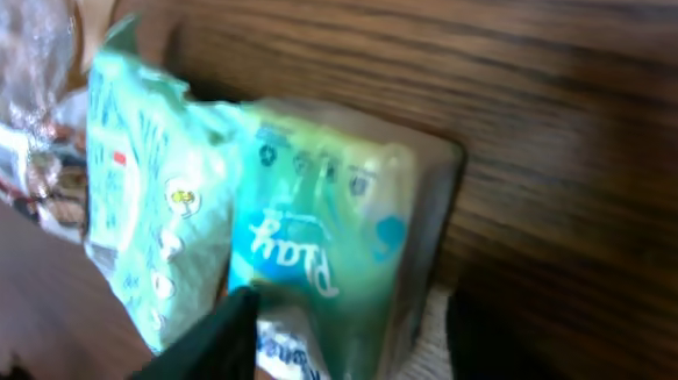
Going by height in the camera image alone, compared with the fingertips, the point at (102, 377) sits lower.
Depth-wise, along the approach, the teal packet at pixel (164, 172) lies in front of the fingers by 27 mm.
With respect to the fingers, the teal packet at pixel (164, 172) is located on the left.
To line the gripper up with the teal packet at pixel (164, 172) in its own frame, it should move 57 mm left and 25 mm up.
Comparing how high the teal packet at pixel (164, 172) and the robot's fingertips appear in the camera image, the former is higher.
